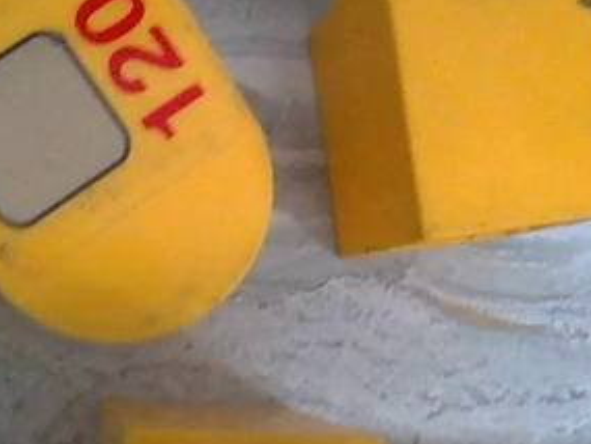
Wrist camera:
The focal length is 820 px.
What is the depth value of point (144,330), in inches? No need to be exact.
~4 in
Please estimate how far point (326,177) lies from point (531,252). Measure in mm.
~40 mm
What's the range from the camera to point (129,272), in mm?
~97 mm
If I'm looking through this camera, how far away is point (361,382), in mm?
~138 mm
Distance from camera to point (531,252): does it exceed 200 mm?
nope
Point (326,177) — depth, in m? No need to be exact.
~0.14 m
